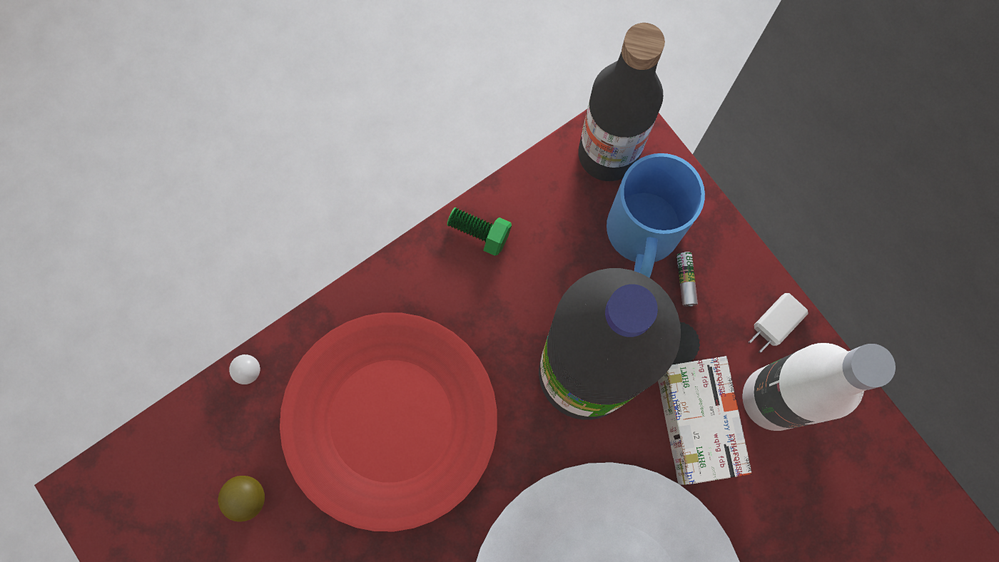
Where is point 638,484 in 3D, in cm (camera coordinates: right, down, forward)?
(12.4, 18.1, 82.1)

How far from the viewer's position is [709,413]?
799 mm

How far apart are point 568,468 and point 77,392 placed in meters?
1.049

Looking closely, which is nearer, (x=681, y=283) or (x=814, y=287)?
(x=681, y=283)

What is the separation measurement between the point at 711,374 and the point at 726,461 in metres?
0.075

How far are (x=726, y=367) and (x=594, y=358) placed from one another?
0.249m

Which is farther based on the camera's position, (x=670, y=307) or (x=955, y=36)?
(x=955, y=36)

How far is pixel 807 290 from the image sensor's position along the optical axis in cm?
149.8

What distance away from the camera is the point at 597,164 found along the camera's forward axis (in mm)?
867

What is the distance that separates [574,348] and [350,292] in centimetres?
32.9

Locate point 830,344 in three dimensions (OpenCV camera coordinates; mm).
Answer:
(258, 50, 720)

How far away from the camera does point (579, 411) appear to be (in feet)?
2.570

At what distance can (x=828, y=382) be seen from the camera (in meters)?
0.674

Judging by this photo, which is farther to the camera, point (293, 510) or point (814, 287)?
point (814, 287)

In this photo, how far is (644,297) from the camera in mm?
558

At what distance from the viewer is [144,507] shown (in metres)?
0.833

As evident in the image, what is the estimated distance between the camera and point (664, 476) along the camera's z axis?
0.818 metres
